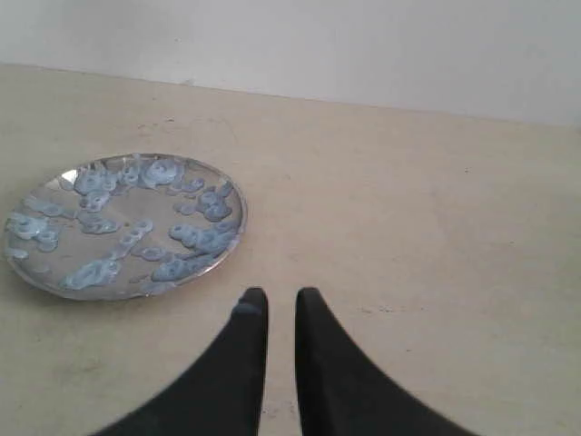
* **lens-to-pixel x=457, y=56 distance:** 61.0 cm
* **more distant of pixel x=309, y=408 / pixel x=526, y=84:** Pixel x=526, y=84
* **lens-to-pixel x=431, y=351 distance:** 30.8 cm
